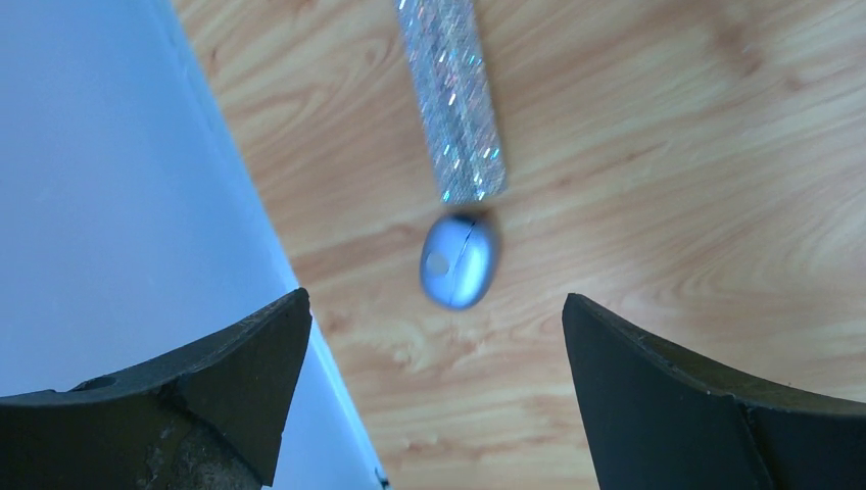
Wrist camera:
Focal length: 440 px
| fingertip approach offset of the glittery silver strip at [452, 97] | 12.8 cm. |
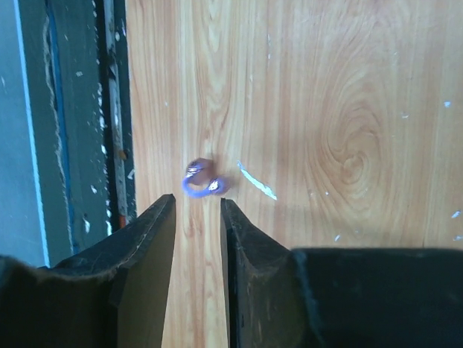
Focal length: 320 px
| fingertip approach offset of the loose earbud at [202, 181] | 5.0 cm. |
